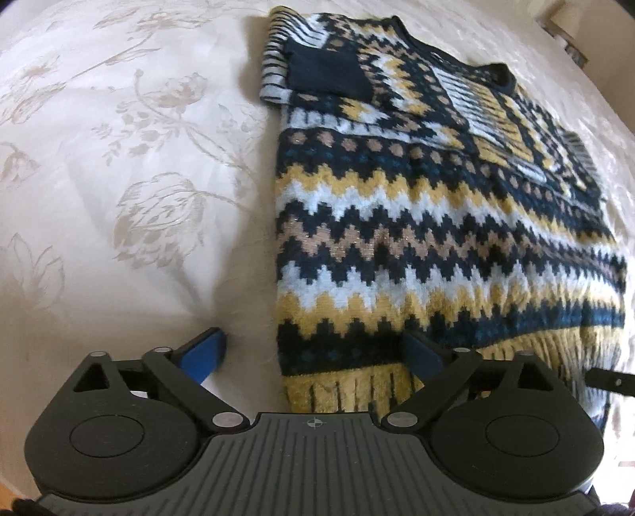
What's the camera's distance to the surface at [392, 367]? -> 12.9 cm
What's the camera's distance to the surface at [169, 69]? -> 17.2 cm
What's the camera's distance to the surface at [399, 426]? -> 5.8 cm
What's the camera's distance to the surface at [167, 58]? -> 17.6 cm
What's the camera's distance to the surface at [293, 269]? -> 13.1 cm
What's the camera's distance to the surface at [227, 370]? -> 12.1 cm
